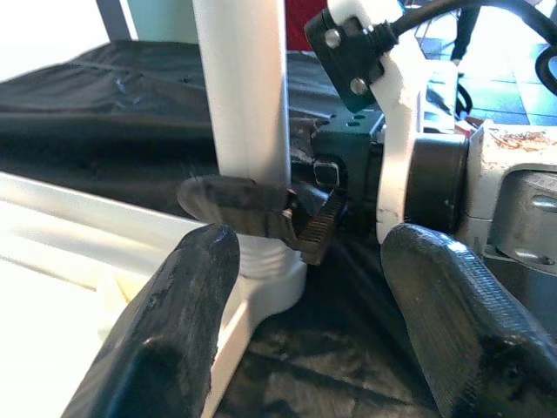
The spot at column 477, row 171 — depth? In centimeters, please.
~13.4 cm.

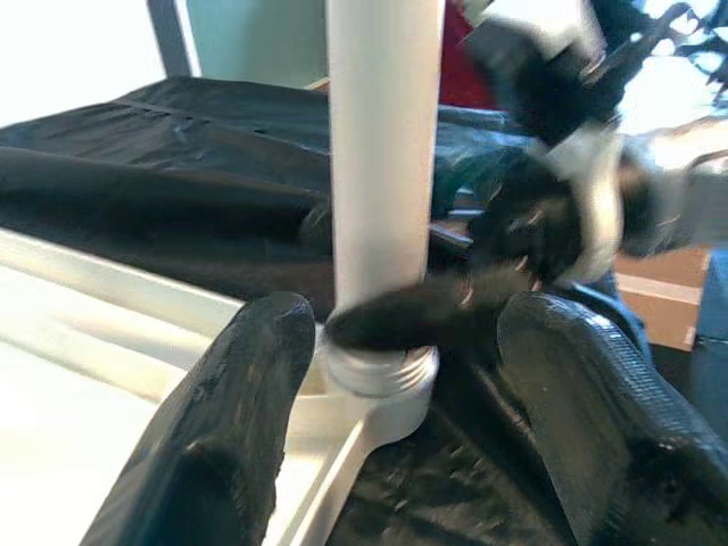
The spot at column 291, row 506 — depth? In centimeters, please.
~17.8 cm.

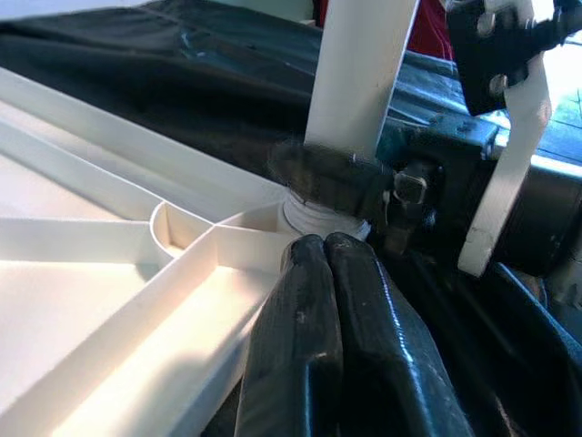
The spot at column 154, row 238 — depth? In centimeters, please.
~17.7 cm.

